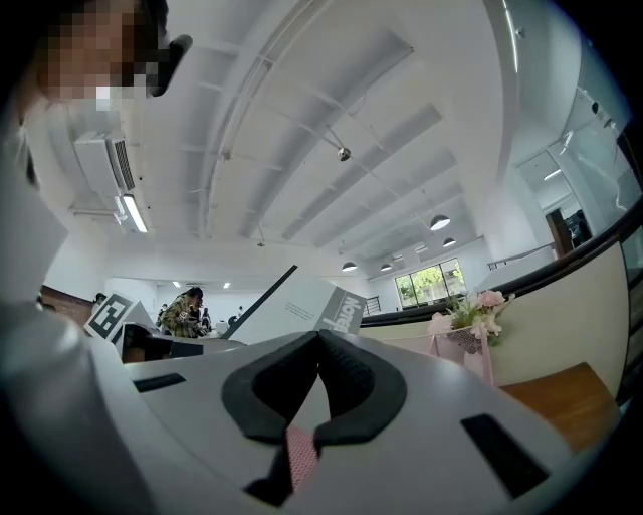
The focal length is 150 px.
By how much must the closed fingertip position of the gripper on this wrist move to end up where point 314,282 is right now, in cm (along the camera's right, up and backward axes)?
(0.1, 1.2, -12.2)

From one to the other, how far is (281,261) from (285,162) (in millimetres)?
3237

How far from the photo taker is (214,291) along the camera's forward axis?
13.948 ft

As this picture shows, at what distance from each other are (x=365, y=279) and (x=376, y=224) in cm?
253.7

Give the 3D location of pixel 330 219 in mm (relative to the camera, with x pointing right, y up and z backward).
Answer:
(351, 1138, -4797)

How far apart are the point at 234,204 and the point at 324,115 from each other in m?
2.754

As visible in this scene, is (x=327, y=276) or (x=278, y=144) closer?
(x=278, y=144)

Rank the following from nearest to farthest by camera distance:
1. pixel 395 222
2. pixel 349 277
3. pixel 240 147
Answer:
1. pixel 240 147
2. pixel 395 222
3. pixel 349 277

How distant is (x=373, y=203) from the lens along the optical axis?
4.316 meters

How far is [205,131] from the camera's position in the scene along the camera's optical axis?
1540 mm

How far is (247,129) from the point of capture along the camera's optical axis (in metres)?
1.801

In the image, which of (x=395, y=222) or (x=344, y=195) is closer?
(x=344, y=195)

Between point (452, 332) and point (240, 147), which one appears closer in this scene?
point (452, 332)

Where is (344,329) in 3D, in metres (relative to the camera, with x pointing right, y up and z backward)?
(0.032, -0.094, -0.180)

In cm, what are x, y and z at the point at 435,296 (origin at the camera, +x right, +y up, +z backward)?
(467.1, -164.8, -511.8)

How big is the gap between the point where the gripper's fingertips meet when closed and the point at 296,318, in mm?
86

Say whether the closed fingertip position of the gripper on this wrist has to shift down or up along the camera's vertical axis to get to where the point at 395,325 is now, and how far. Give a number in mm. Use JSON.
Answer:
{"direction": "down", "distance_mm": 228}

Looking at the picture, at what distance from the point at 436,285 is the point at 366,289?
9.569 ft

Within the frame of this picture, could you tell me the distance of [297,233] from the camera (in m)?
5.058

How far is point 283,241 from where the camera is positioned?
17.512 feet

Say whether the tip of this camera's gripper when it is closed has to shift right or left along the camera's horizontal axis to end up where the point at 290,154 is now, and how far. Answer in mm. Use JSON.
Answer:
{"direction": "left", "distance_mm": 517}

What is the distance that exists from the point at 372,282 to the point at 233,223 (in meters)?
5.737

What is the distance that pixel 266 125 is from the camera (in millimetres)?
1843

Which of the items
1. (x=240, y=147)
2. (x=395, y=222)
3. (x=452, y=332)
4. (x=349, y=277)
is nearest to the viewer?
(x=452, y=332)

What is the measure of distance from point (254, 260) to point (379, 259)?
5.316 m

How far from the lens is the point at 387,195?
4003 mm

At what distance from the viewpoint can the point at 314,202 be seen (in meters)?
4.032
